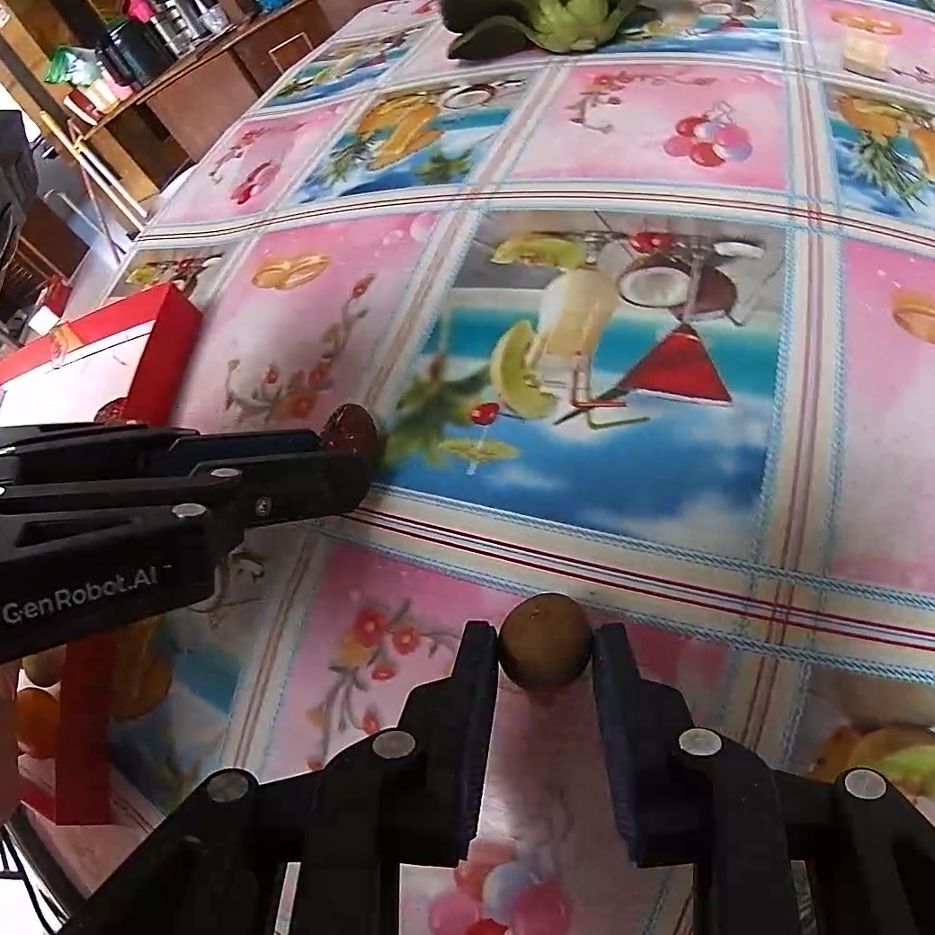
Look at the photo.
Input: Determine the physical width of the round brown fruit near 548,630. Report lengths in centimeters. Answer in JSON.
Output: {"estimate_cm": 1.9}
